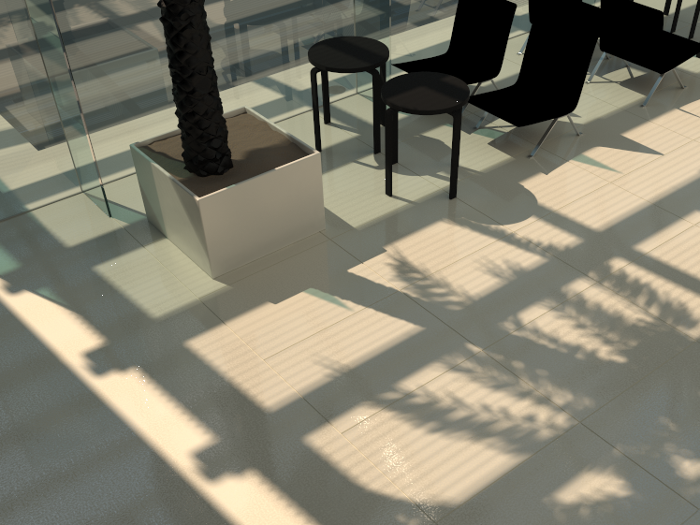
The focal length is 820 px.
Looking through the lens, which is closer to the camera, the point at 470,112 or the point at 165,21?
the point at 165,21

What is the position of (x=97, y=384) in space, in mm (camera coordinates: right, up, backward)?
(-1560, -756, -5059)

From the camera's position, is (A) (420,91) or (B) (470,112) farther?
(B) (470,112)

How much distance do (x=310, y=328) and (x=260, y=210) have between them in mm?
990

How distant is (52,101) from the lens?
647 cm

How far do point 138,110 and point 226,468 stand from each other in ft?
11.7

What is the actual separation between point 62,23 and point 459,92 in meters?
2.95

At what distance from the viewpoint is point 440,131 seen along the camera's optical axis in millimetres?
7617

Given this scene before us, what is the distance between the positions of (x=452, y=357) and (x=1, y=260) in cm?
343

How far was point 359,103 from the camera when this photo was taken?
8127 mm

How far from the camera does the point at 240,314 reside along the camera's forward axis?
18.3ft

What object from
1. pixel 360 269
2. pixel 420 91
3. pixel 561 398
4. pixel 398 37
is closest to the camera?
pixel 561 398

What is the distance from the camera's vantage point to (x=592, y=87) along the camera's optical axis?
27.1 feet

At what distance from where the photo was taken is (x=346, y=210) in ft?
21.6

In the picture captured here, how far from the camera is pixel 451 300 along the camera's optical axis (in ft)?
18.4

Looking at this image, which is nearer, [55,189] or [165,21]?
[165,21]

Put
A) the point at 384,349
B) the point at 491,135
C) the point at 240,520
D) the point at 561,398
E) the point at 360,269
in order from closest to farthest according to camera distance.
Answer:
1. the point at 240,520
2. the point at 561,398
3. the point at 384,349
4. the point at 360,269
5. the point at 491,135

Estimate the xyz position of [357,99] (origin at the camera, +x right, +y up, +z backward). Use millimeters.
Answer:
(83, 1550, -8190)

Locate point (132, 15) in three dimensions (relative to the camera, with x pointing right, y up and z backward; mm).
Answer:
(-1640, 1841, -6573)

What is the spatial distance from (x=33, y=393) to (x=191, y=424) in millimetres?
1049

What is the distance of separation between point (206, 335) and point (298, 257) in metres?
1.03

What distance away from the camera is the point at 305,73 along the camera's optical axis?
307 inches

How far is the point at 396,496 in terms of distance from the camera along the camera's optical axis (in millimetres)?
4254
